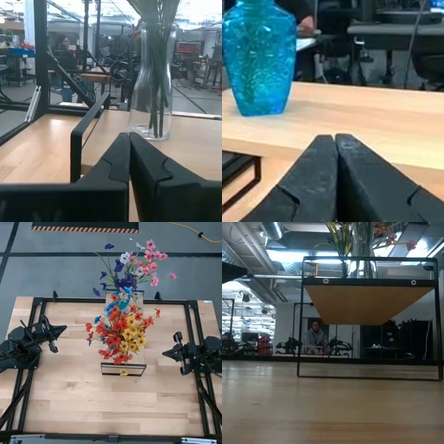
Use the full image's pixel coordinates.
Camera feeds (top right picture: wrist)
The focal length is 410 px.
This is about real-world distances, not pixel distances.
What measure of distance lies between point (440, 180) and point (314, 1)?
113.74 inches

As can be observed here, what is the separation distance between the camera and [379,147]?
1.037ft

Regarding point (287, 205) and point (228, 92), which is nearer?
point (287, 205)

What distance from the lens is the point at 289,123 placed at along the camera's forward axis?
14.60 inches

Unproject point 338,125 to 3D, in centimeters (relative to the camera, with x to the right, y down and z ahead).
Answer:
(0.4, 1.2, 36.3)

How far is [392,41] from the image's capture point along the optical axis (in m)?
1.151

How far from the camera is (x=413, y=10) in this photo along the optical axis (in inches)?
48.42

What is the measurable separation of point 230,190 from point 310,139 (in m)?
0.265

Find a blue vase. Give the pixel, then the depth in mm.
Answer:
(259, 42), 362 mm

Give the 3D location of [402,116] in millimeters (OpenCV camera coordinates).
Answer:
(61, 5, 387)

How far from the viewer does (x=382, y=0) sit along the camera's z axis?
1.245 meters

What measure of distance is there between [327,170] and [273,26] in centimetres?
29.5

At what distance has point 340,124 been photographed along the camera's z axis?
367mm

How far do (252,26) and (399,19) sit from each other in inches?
36.32

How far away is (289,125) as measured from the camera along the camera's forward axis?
1.191 ft

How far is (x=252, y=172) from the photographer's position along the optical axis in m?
0.604

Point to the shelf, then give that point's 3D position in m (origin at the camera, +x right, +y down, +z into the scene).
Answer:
(433, 143), at (0.074, 0.024, 0.325)

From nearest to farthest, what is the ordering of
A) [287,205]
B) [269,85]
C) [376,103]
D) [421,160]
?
1. [287,205]
2. [421,160]
3. [269,85]
4. [376,103]

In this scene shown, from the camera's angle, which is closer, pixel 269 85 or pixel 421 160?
pixel 421 160
